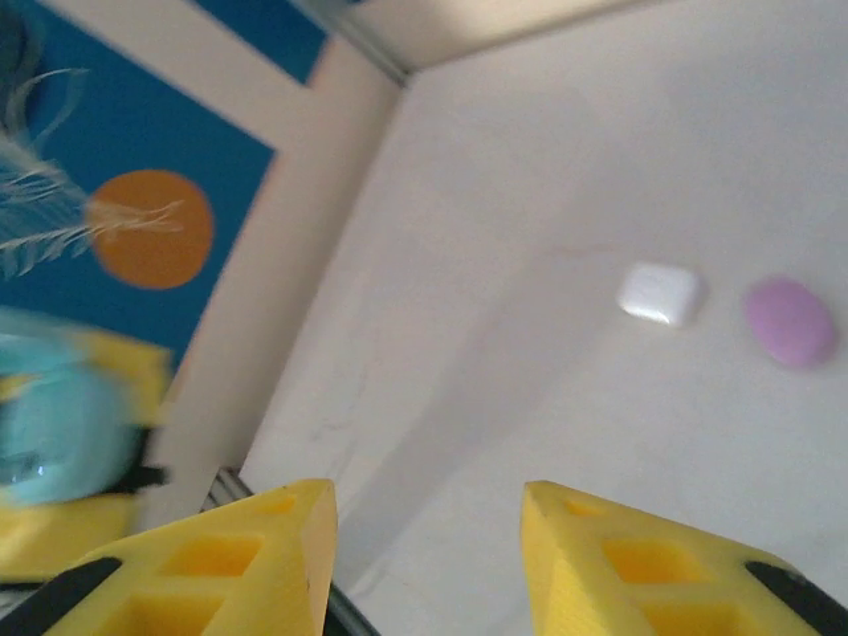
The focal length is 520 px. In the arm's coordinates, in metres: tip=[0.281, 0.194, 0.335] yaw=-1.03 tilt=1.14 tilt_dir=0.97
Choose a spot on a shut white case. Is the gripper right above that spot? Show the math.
Shut white case: pixel (659, 293)
Where the gripper would land: (798, 577)
Gap right in the image: about -0.032 m
Gap up in the image: about 0.198 m
Image right, in the arm's axes = (cos(yaw), sin(yaw)) = (cos(-1.03), sin(-1.03)) = (0.515, -0.857)
Image up, in the arm's axes = (-sin(yaw), cos(yaw)) = (0.857, 0.515)
Move = gap right * image right + gap up * image up = -0.032 * (0.515, -0.857) + 0.198 * (0.857, 0.515) = (0.153, 0.129) m
Target = tip + move = (0.281, 0.194) + (0.153, 0.129) = (0.434, 0.323) m
Length of the move = sqrt(0.153^2 + 0.129^2) = 0.200 m
Lined up (within 0.02 m)? 0.200 >= 0.02, so no
